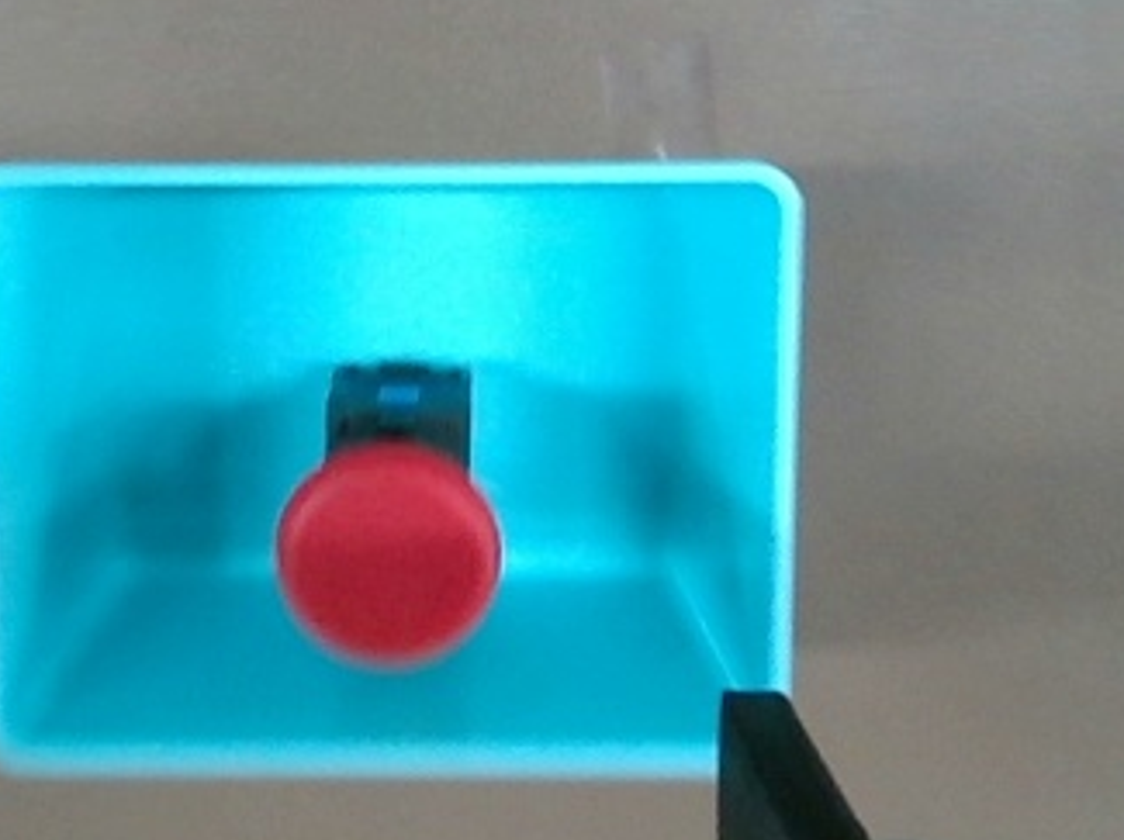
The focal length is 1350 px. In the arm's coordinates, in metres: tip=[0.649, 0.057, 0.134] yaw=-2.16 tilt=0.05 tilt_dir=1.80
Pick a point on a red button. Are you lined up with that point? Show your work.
Red button: at (385, 544)
Going straight down, the gripper lands at: (362, 565)
Gap right in the picture ≈ 0.004 m
Gap up in the picture ≈ 0.004 m
Picture right, in the arm's axes = (cos(yaw), sin(yaw)) = (cos(-2.16), sin(-2.16)) = (-0.556, -0.831)
Picture up, in the arm's axes = (-sin(yaw), cos(yaw)) = (0.831, -0.556)
Move = gap right × picture right + gap up × picture up = 0.004 × (-0.556, -0.831) + 0.004 × (0.831, -0.556) = (0.001, -0.006) m
Target = tip + move = (0.649, 0.057) + (0.001, -0.006) = (0.650, 0.051) m
Distance to move = √(0.001² + (-0.006)²) = 0.006 m
Lined up (within 0.02 m)? 0.006 < 0.02, so yes
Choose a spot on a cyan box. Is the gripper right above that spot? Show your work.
Cyan box: at (164, 319)
Going straight down, the gripper lands at: (362, 565)
Gap right in the picture ≈ -0.049 m
Gap up in the picture ≈ 0.025 m
Picture right, in the arm's axes = (cos(yaw), sin(yaw)) = (cos(-2.16), sin(-2.16)) = (-0.556, -0.831)
Picture up, in the arm's axes = (-sin(yaw), cos(yaw)) = (0.831, -0.556)
Move = gap right × picture right + gap up × picture up = -0.049 × (-0.556, -0.831) + 0.025 × (0.831, -0.556) = (0.048, 0.027) m
Target = tip + move = (0.649, 0.057) + (0.048, 0.027) = (0.697, 0.084) m
Distance to move = √(0.048² + 0.027²) = 0.055 m
Lined up (within 0.02 m)? 0.055 ≥ 0.02, so no
